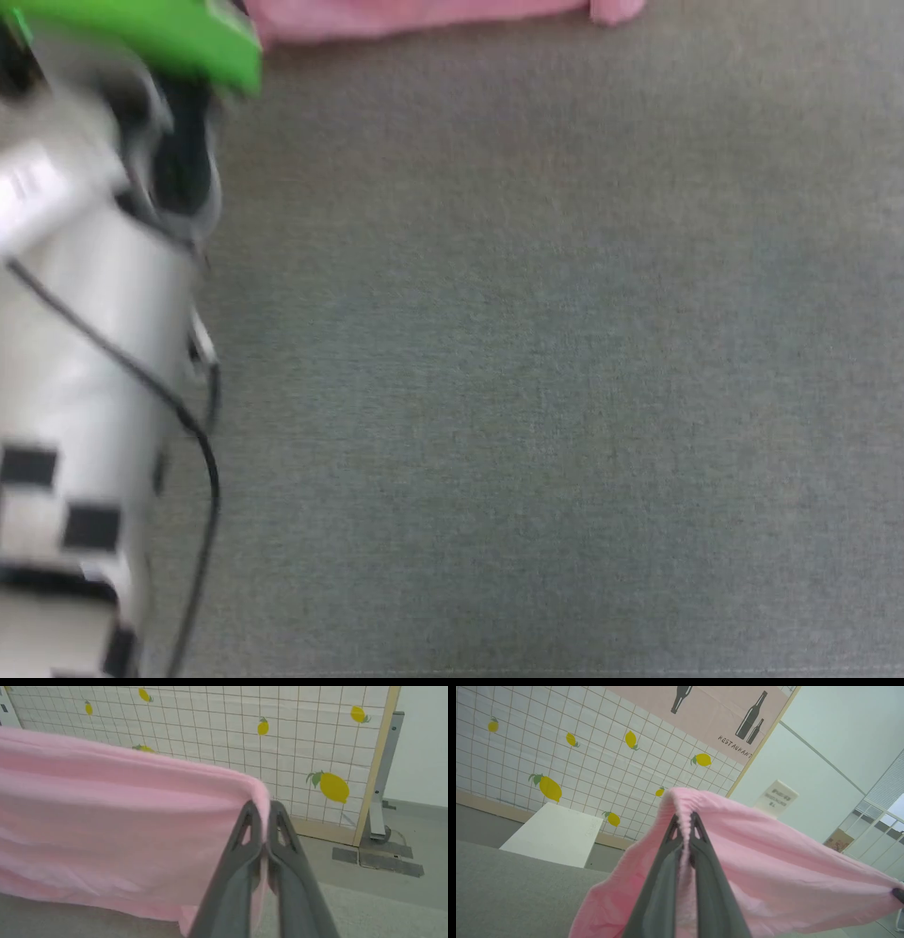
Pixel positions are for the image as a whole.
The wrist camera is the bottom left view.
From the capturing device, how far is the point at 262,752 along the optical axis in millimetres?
762

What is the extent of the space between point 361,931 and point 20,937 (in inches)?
13.41

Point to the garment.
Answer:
[57, 817]

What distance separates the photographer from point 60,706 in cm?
97.4

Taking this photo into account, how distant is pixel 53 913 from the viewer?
331 mm

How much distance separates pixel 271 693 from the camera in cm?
65.6

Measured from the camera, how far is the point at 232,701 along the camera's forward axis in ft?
2.330

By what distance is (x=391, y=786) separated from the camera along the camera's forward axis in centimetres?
84.4

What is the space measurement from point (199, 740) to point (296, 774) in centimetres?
29.8

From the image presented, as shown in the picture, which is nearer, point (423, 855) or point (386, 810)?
point (423, 855)

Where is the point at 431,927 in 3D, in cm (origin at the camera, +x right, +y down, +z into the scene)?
(21.2, 11.8, 28.1)

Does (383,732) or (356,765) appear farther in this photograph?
(356,765)

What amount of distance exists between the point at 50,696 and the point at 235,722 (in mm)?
668

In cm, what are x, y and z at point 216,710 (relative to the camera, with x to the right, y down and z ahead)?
(-2.1, -27.2, 74.6)

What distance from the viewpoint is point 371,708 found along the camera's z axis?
57.8 centimetres

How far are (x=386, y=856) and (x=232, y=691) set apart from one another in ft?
2.051

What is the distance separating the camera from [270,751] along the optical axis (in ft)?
2.457

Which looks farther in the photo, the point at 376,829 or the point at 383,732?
the point at 376,829
